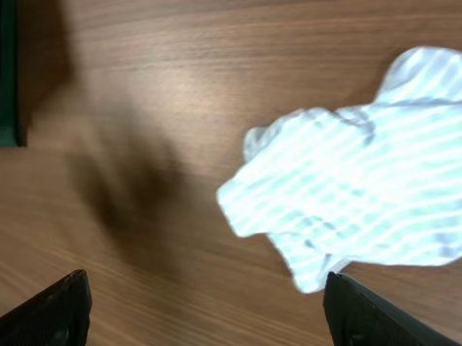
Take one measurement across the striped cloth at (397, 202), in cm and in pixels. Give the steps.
True size: about 12.2 cm
Edges: (350, 107), (429, 265)
Size in the image = sqrt((429 - 350)^2 + (265 - 107)^2) = 177 px
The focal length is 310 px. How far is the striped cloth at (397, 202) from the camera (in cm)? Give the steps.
Depth = focal length * true size / size in the image = 310 * 12.2 / 177 = 21.4 cm
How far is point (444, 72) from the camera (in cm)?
20.6
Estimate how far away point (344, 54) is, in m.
0.243
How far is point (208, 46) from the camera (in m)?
0.293
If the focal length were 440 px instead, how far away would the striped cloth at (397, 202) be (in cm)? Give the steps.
Depth = focal length * true size / size in the image = 440 * 12.2 / 177 = 30.3 cm
